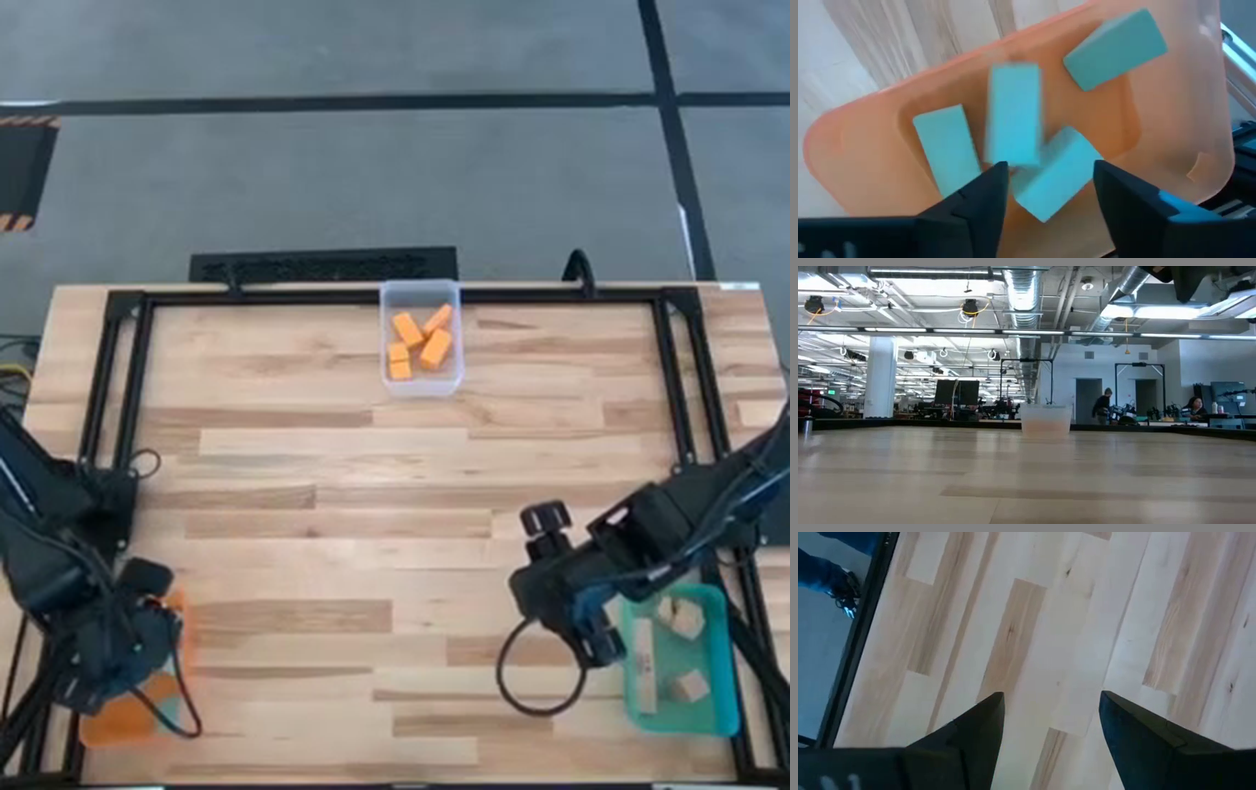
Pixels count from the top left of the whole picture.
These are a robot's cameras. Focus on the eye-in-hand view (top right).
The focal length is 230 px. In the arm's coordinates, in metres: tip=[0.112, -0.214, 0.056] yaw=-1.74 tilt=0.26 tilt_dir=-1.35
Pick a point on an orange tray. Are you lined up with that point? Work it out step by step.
Orange tray: at (862, 143)
Spot straight below the gripper: (1038, 157)
Offset right in the image: about -0.108 m
Offset up in the image: about 0.001 m
Image right, in the arm's axes = (cos(yaw), sin(yaw)) = (cos(-1.74), sin(-1.74)) = (-0.168, -0.986)
Image up, in the arm's axes = (-sin(yaw), cos(yaw)) = (0.986, -0.168)
Move = offset right * image right + offset up * image up = -0.108 * (-0.168, -0.986) + 0.001 * (0.986, -0.168) = (0.019, 0.106) m
Target = tip + move = (0.112, -0.214) + (0.019, 0.106) = (0.131, -0.108) m
Length of the move = sqrt(0.019^2 + 0.106^2) = 0.108 m
Lined up (within 0.02 m)? 0.108 >= 0.02, so no
